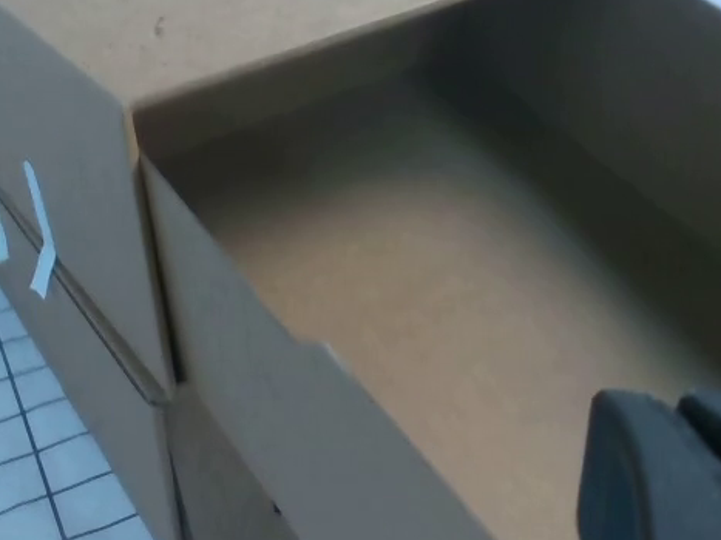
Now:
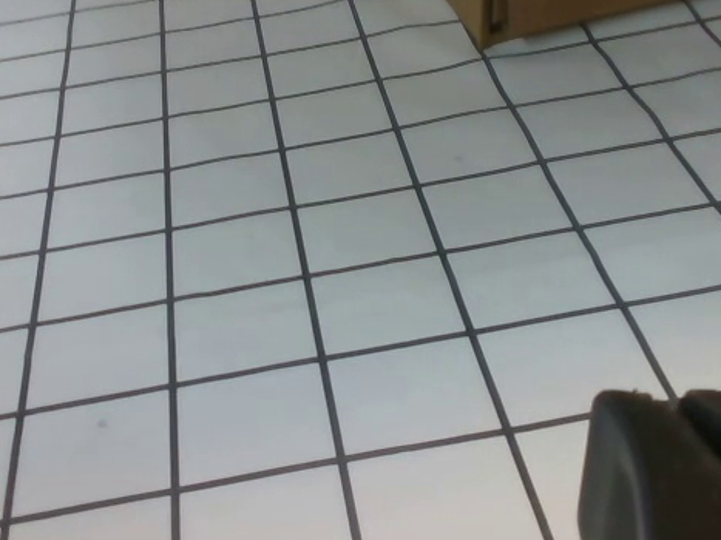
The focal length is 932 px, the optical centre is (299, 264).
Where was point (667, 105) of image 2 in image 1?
out of view
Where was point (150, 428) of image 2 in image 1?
out of view
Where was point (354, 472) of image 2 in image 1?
out of view
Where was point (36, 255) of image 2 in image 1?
out of view
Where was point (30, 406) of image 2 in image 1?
out of view
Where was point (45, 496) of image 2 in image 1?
out of view
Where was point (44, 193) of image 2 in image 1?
out of view
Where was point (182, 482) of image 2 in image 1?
out of view
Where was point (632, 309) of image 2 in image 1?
out of view
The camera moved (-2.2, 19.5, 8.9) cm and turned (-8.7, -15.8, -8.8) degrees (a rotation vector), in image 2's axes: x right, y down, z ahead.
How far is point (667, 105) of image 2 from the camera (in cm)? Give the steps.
Match in image 1: out of view, so can't triangulate
Depth by eye ~ 37.1 cm
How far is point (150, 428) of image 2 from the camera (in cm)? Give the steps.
Match in image 1: out of view, so can't triangulate
Depth by eye ~ 28.2 cm
